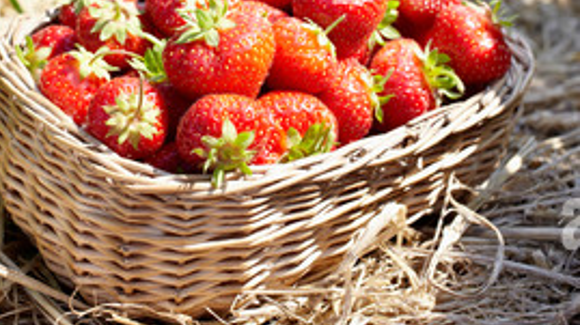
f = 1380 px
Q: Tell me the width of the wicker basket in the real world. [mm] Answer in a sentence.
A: I'd say 195 millimeters.
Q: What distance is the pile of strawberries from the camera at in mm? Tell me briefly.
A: About 575 millimeters.
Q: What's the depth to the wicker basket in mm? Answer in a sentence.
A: The wicker basket sits about 549 millimeters away.
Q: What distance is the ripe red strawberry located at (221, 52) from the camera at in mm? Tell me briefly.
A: Approximately 567 millimeters.
